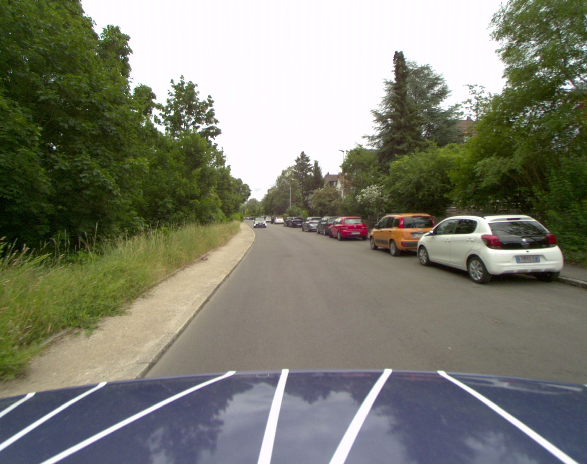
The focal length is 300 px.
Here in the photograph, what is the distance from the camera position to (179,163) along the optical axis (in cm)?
2151

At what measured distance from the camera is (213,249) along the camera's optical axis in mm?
13145

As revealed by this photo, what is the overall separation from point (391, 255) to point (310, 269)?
3.38 metres

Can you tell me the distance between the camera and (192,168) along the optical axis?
21421 mm

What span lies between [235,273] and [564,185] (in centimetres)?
961

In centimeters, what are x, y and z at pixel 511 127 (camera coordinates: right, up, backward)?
(742, 356, -1042)

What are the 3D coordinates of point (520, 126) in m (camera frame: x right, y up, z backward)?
(7.81, 3.65, -10.56)

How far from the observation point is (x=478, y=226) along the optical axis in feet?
21.8

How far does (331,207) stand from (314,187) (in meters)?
6.71

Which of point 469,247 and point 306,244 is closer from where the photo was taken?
point 469,247

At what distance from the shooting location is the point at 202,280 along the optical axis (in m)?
7.72

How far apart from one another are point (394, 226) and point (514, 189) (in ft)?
17.7

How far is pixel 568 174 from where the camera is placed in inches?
408

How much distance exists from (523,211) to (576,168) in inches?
130

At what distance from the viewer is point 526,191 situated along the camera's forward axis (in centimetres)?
1094

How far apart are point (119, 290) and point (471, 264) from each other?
7.14 meters

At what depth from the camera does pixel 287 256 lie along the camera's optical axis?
12277 millimetres

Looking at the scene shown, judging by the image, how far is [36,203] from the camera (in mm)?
9472

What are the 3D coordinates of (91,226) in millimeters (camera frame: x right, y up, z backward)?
(-6777, 202, -10005)

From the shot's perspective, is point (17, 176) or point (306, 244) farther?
point (306, 244)

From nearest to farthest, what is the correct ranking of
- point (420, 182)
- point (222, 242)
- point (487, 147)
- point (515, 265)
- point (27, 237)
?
point (515, 265)
point (27, 237)
point (487, 147)
point (222, 242)
point (420, 182)

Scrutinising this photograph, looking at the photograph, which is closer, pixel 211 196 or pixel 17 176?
pixel 17 176

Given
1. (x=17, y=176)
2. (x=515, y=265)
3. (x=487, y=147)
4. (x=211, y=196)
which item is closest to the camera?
(x=515, y=265)
